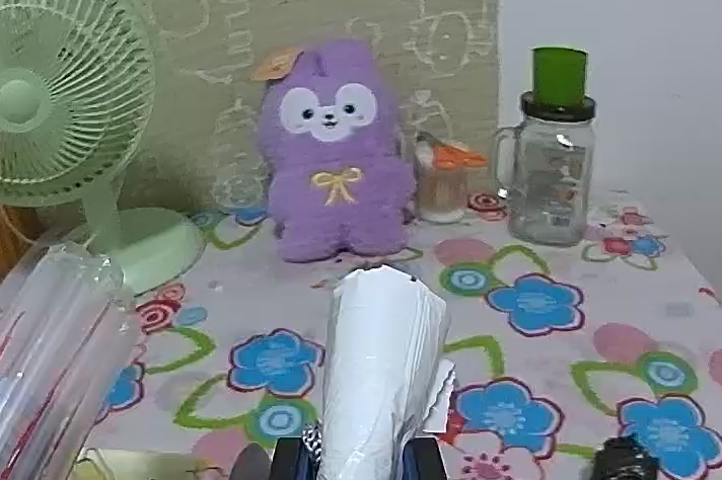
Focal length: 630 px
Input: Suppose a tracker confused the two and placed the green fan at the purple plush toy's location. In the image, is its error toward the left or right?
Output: Right
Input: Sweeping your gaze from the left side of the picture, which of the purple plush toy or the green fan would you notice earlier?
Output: The green fan
